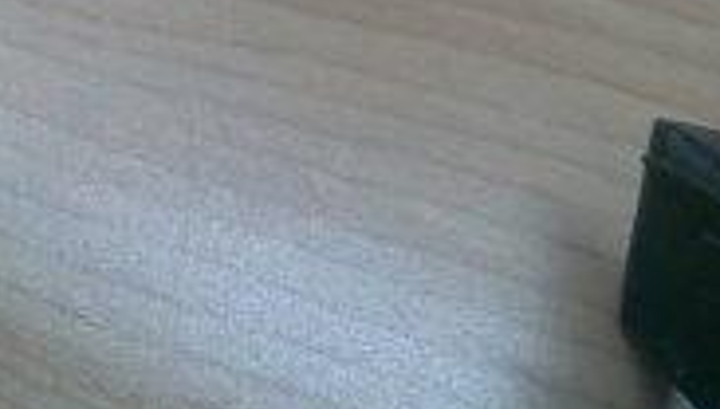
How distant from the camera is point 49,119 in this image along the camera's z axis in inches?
4.14

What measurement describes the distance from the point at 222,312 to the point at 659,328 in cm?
4.6

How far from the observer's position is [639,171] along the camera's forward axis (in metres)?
0.12

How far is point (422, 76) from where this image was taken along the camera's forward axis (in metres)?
0.12

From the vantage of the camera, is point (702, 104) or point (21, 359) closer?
point (21, 359)

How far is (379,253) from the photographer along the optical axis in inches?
4.21

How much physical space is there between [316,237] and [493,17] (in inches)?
1.64

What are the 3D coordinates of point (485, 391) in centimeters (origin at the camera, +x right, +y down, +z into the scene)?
(1.3, 2.1, 10.3)

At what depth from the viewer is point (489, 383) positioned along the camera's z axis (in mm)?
104

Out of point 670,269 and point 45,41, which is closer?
point 670,269

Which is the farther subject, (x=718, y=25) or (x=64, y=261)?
(x=718, y=25)

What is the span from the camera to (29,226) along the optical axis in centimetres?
10.0

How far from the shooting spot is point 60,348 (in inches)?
3.76

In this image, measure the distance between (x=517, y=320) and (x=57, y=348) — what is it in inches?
2.11

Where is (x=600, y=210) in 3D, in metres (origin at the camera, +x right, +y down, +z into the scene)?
(0.029, 0.000, 0.115)

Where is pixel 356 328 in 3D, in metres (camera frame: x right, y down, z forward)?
(-0.001, 0.014, 0.103)

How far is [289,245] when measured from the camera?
10.5 cm

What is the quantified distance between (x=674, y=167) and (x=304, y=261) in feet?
0.14

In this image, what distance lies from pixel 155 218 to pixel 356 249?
2.5cm

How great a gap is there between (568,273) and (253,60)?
47mm

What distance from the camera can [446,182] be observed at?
11.2cm
